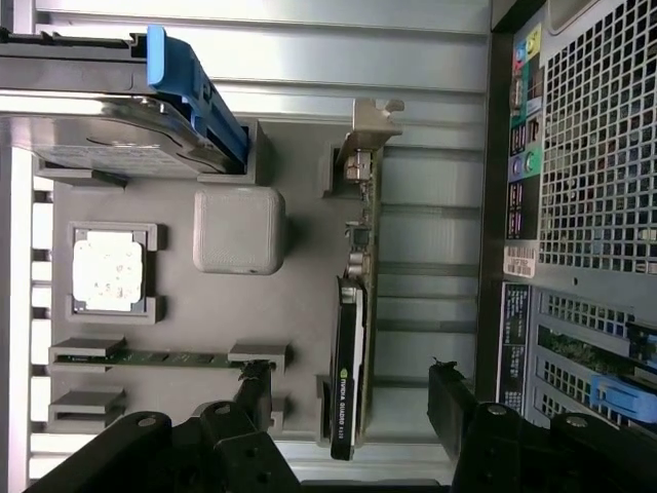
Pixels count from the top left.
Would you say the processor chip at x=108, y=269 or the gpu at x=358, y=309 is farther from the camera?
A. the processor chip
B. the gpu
A.
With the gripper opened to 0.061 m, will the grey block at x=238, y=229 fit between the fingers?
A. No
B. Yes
B.
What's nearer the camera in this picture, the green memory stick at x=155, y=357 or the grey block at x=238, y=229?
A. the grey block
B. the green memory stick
A.
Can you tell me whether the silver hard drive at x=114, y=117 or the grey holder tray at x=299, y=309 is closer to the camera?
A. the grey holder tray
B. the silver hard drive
B.
